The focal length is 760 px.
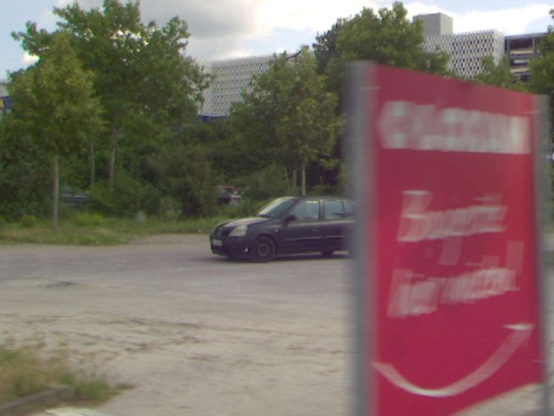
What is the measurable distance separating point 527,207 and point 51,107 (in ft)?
73.7

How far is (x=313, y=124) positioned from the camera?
25.4 metres

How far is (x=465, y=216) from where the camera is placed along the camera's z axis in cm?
228

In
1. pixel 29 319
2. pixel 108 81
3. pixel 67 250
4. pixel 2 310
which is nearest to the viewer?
pixel 29 319

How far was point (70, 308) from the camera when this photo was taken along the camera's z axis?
9.72 meters

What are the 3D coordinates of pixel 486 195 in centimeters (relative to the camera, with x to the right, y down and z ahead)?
(67, -4, 238)

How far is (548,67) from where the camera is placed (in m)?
44.7

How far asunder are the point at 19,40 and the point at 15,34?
0.34m

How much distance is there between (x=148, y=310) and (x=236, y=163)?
6499 centimetres

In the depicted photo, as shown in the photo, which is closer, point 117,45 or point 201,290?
point 201,290

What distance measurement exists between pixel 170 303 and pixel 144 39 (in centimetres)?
2900

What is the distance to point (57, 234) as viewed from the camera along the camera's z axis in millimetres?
22449

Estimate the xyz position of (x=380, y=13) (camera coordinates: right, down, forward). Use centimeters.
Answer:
(585, -1043, 4191)

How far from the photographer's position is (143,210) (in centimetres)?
3136

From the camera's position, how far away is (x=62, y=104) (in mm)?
23308

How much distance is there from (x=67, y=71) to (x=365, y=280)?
13838mm

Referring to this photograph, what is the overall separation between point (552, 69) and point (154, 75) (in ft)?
78.1

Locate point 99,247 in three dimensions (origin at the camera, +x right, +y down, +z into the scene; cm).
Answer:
(-444, 93, 2029)

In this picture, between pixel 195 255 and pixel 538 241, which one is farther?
pixel 195 255

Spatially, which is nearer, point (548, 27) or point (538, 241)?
point (538, 241)

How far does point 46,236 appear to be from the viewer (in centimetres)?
2174

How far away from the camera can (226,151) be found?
7321 centimetres

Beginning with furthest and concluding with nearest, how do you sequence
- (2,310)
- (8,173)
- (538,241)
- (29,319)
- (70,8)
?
(70,8), (8,173), (2,310), (29,319), (538,241)
